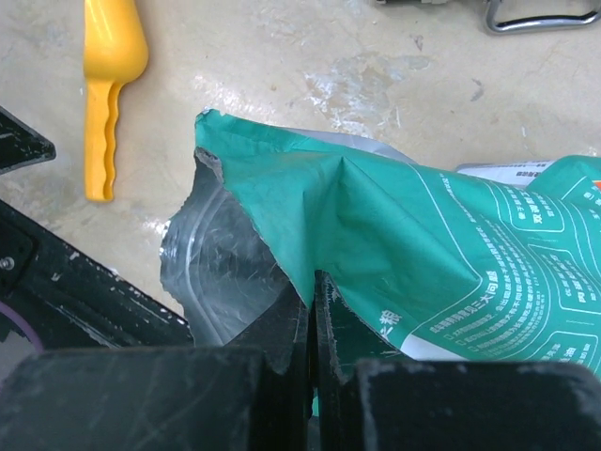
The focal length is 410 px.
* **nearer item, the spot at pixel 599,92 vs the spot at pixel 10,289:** the spot at pixel 599,92
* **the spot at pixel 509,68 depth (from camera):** 36.2 cm
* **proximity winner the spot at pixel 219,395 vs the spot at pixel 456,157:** the spot at pixel 219,395
